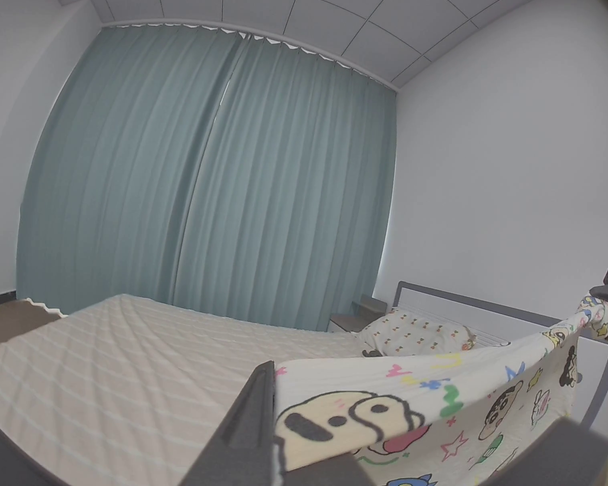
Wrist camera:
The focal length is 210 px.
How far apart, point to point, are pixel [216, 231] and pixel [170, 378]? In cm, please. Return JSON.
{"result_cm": 106.2}
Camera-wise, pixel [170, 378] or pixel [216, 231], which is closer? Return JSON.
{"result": "pixel [170, 378]"}
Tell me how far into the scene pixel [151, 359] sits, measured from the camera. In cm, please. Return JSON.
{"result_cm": 55.0}
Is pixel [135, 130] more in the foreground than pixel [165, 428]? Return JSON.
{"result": false}
